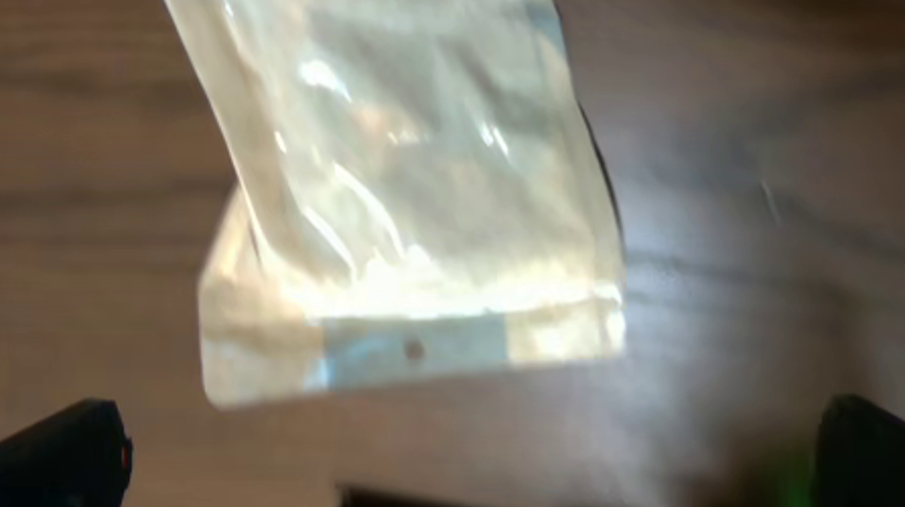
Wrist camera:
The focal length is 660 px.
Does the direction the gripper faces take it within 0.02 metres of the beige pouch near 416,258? No.
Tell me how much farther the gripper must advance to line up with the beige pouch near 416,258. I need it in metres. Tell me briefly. About 0.12 metres.
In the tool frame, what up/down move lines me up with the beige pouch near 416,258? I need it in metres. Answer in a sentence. Shift 0.04 metres down.
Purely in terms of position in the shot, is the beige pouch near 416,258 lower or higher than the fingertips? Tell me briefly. The beige pouch near 416,258 is higher in the shot.
